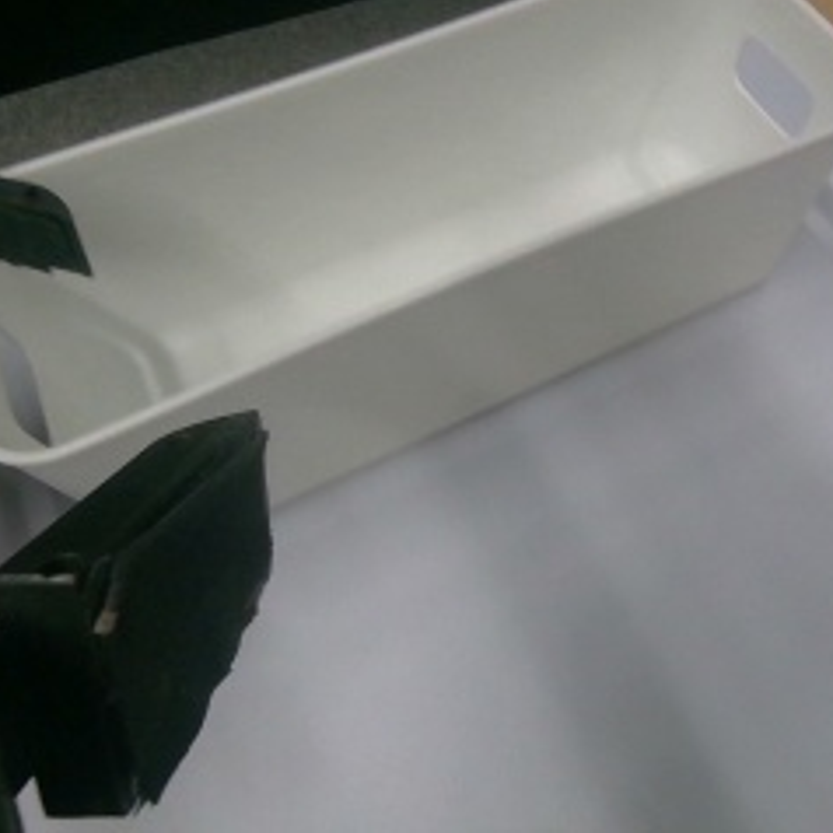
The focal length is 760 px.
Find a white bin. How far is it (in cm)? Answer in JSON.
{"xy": [386, 236], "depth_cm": 31.3}
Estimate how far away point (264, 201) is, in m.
0.268
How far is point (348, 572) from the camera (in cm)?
26.2
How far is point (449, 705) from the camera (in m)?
0.243
